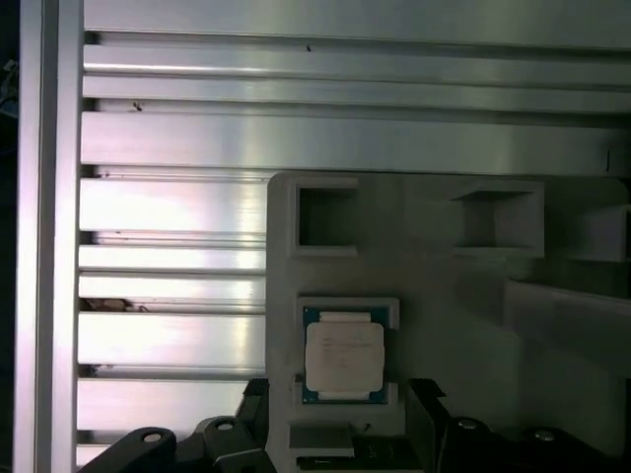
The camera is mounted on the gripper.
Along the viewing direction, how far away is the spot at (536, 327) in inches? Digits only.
7.9
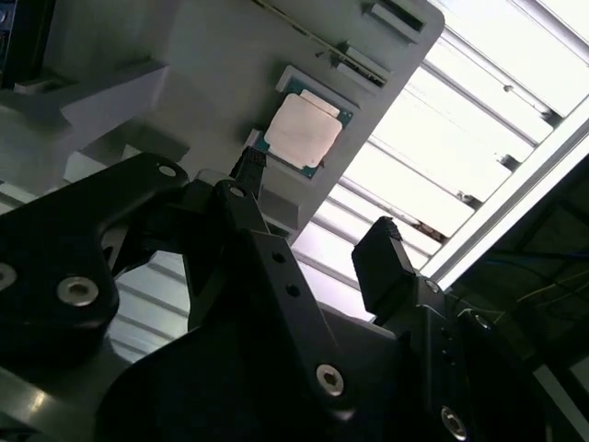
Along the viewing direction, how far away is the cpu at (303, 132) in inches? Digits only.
9.6
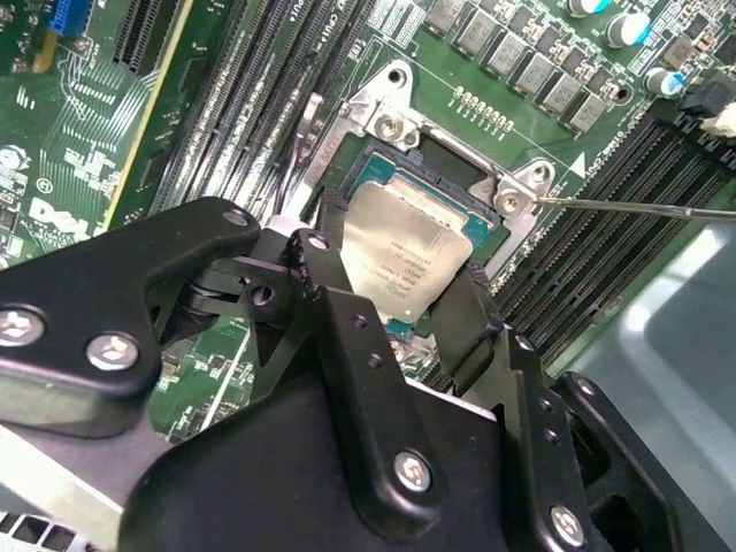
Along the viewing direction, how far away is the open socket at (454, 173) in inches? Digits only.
5.8
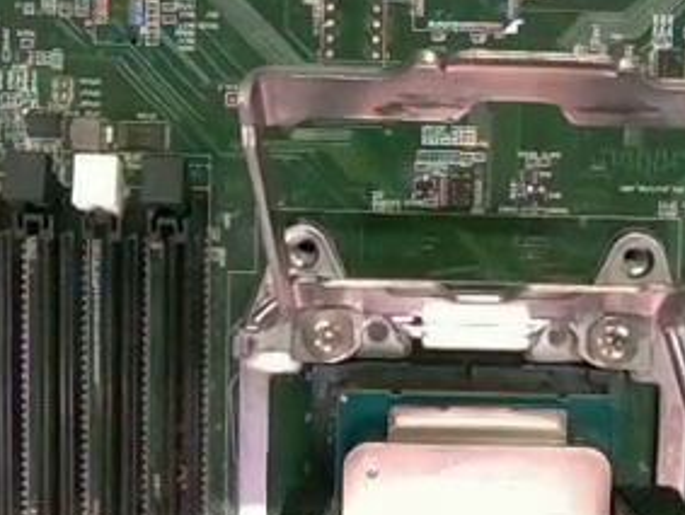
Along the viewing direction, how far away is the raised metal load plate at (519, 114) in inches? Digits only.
6.2
